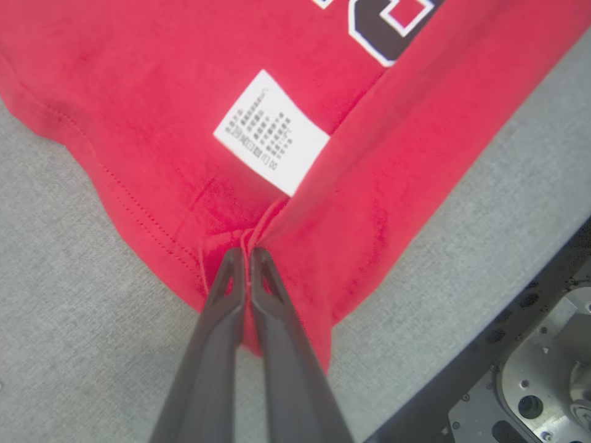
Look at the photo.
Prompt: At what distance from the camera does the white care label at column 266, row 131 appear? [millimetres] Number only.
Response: 132

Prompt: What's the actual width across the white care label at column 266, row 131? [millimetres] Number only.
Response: 44

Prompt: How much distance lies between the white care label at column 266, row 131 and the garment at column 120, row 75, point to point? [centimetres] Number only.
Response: 7.3

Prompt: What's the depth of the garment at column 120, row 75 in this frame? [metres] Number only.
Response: 0.140

